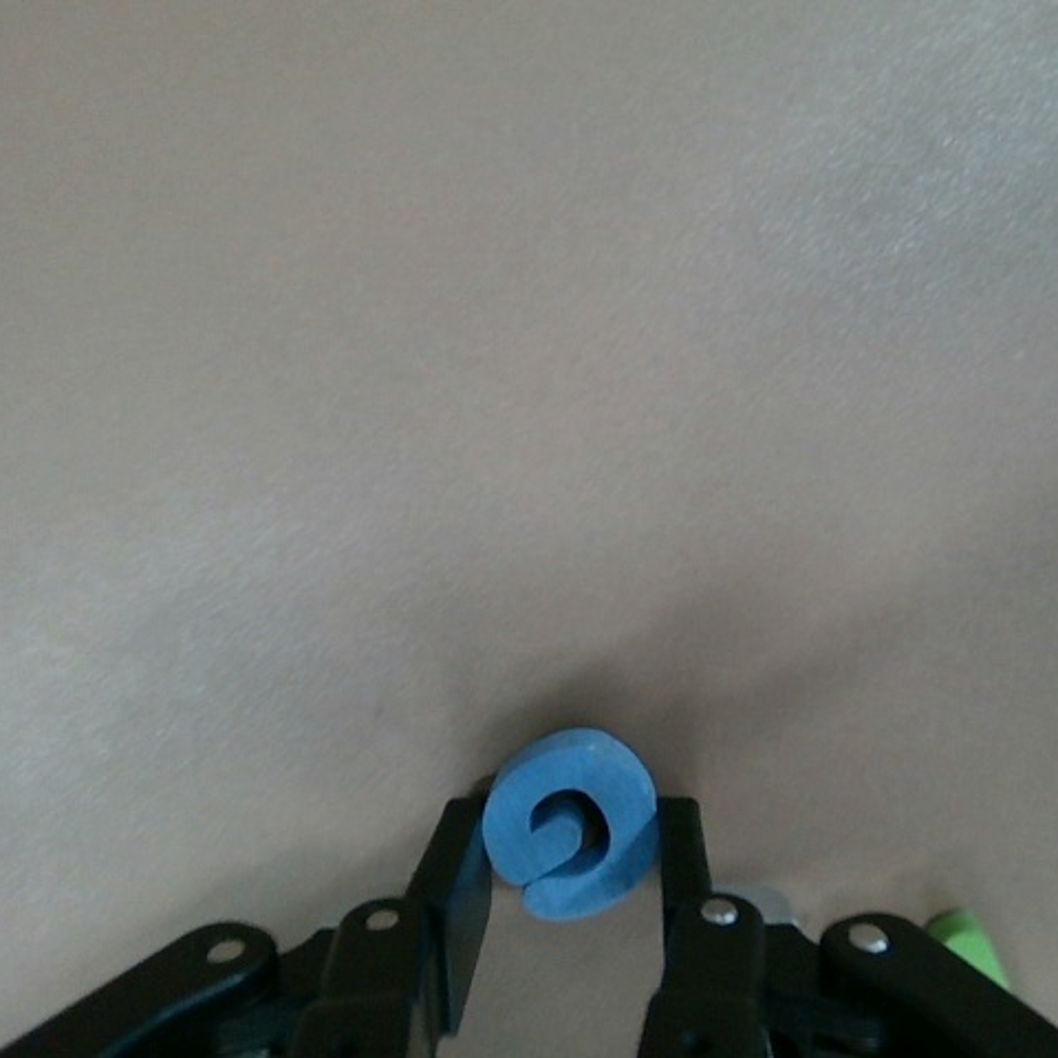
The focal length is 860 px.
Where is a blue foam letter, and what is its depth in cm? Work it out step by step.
Location: (571, 821)
Endpoints: (504, 883), (642, 762)
Size in pixels = √((642 − 504)² + (883 − 762)²) = 184 px
True size ≈ 3.2 cm
Distance from the camera = focal length × true size / size in pixels = 860 × 3.2 / 184 = 15.0 cm
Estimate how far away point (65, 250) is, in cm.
15.7
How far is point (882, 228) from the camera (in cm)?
14.5
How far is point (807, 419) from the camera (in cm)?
15.0
